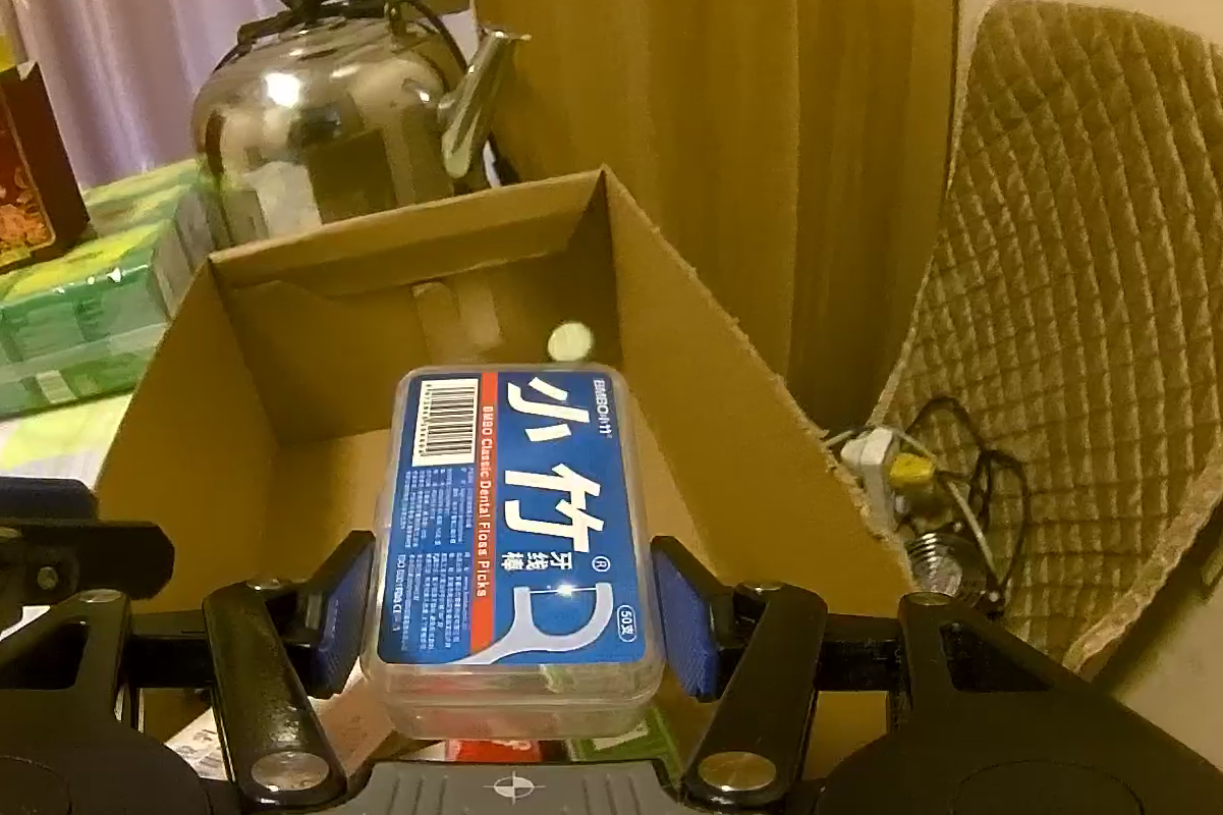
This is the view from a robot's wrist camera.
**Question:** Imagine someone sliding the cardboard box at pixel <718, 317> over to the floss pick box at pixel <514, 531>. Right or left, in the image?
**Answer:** left

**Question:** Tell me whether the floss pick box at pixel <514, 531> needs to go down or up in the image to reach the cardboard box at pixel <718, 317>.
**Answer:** up

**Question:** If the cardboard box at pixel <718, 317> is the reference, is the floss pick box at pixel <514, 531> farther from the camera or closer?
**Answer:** closer

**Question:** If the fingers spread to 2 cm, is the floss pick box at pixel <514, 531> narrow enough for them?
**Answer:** Nope

